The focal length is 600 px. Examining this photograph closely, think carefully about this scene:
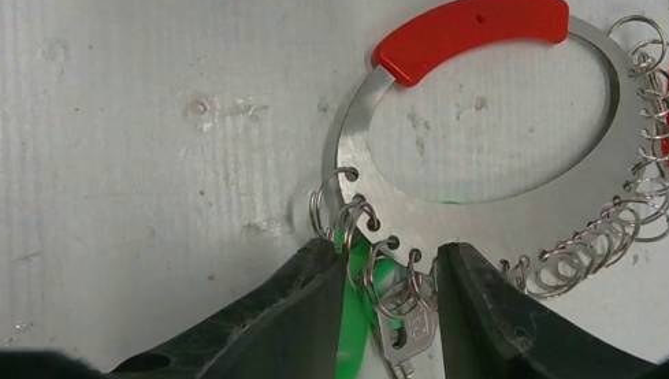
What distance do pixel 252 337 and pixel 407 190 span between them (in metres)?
0.112

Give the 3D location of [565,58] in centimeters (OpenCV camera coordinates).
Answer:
(8.7, -4.9, 21.4)

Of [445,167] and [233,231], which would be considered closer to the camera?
[233,231]

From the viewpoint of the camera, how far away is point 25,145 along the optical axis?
156 mm

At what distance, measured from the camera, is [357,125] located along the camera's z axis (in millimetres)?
185

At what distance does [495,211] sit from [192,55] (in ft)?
0.352

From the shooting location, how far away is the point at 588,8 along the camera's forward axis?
21.9cm

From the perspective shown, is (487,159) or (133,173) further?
(487,159)

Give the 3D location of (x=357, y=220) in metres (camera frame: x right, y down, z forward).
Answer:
(0.007, 0.009, 0.178)

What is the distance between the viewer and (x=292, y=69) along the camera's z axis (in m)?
0.179

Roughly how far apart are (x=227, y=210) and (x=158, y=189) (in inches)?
0.76

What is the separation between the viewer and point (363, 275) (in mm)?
179

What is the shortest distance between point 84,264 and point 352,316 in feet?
0.243

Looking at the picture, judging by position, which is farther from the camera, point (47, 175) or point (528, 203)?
point (528, 203)

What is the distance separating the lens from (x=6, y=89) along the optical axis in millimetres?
155

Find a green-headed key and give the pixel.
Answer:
(352, 333)

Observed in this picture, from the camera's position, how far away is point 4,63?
155mm

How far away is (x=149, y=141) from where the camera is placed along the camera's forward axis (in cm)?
16.5
